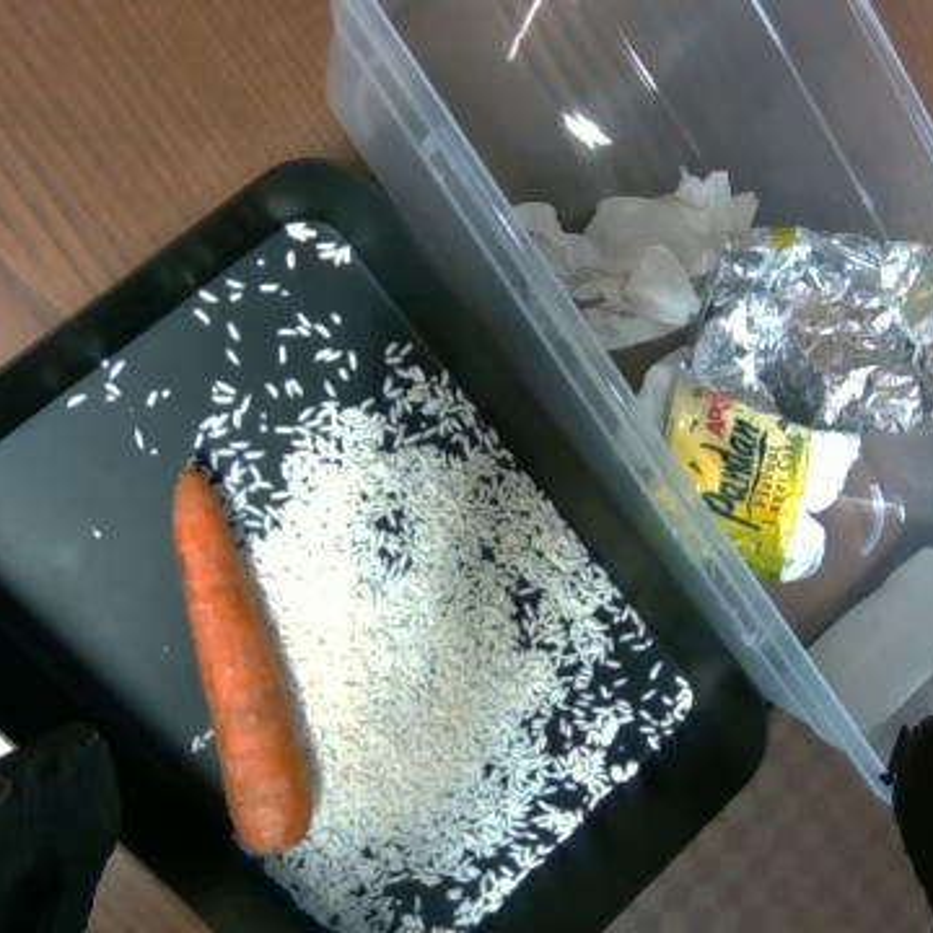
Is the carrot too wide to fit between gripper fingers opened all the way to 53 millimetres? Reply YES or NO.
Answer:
NO
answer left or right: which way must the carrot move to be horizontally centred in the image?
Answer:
right
